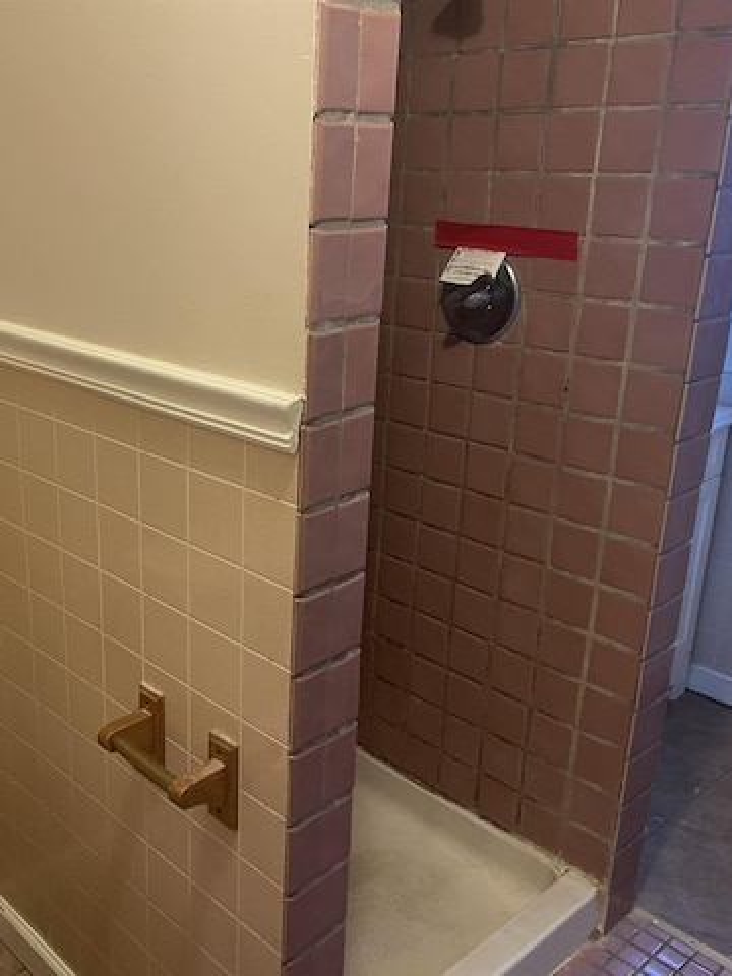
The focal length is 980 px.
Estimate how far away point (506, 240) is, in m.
1.706
